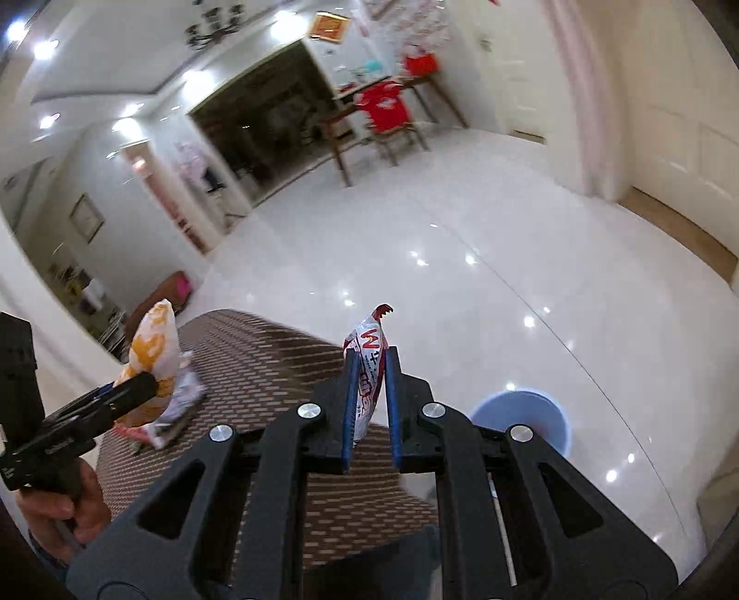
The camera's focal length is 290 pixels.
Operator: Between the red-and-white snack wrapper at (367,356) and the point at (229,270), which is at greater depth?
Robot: The point at (229,270).
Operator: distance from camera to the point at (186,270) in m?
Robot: 2.78 m.
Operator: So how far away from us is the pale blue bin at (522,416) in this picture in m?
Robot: 0.54 m.
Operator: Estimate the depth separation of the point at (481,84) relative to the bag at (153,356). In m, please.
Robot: 1.69 m.
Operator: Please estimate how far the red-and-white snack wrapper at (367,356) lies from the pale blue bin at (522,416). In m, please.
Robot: 0.61 m.
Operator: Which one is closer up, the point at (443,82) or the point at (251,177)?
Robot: The point at (443,82).
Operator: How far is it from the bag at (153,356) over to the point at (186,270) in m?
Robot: 3.31 m.
